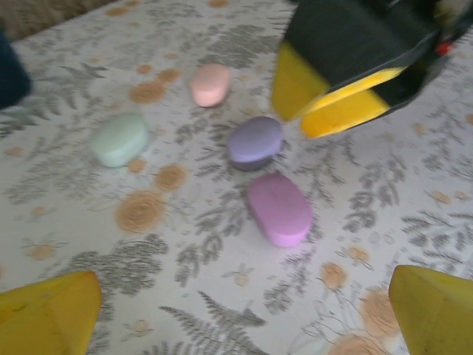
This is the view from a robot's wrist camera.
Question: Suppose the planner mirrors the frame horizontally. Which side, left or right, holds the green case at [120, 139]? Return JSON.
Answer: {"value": "right"}

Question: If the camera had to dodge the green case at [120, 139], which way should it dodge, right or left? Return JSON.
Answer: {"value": "right"}

